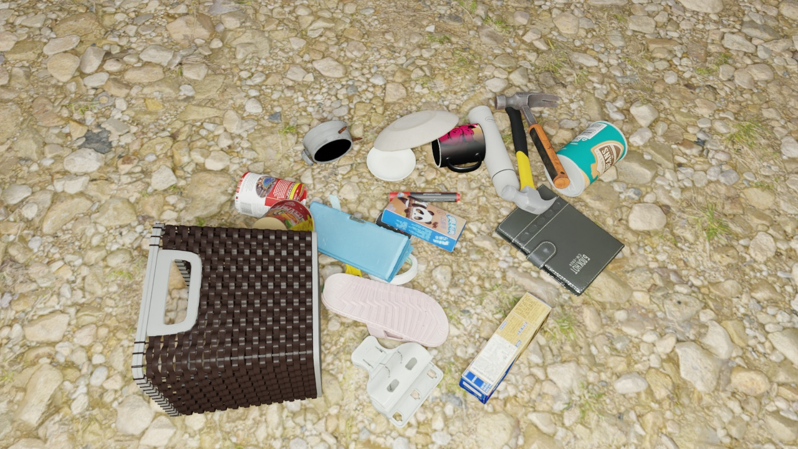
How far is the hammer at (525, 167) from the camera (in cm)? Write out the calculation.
Opposite edges: (505, 108), (548, 207)
Actual size across the line of sight ~ 22.7 cm
Apparent size = sqrt((548 - 505)**2 + (207 - 108)**2) = 108 px
Focal length ~ 570 px
Depth = focal length * actual size / apparent size = 570 * 22.7 / 108 = 119.8 cm
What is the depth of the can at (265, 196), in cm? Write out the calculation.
Opposite edges: (236, 188), (305, 203)
Actual size across the line of sight ~ 13.9 cm
Apparent size = sqrt((305 - 236)**2 + (203 - 188)**2) = 71 px
Depth = focal length * actual size / apparent size = 570 * 13.9 / 71 = 111.6 cm
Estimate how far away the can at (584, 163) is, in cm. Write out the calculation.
Opposite edges: (553, 186), (619, 129)
Actual size across the line of sight ~ 18.3 cm
Apparent size = sqrt((619 - 553)**2 + (186 - 129)**2) = 87 px
Depth = focal length * actual size / apparent size = 570 * 18.3 / 87 = 119.9 cm
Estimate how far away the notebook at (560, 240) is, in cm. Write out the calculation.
Opposite edges: (514, 209), (600, 273)
Actual size across the line of sight ~ 21.4 cm
Apparent size = sqrt((600 - 514)**2 + (273 - 209)**2) = 107 px
Depth = focal length * actual size / apparent size = 570 * 21.4 / 107 = 114.0 cm
